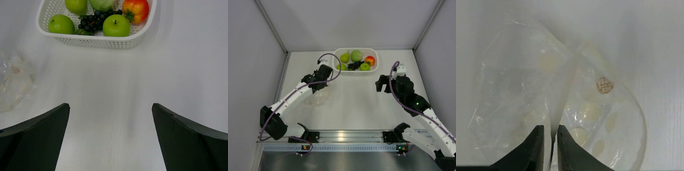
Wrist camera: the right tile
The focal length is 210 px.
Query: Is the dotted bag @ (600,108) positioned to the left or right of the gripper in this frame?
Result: Right
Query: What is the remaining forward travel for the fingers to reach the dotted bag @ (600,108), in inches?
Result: About 4.3 inches
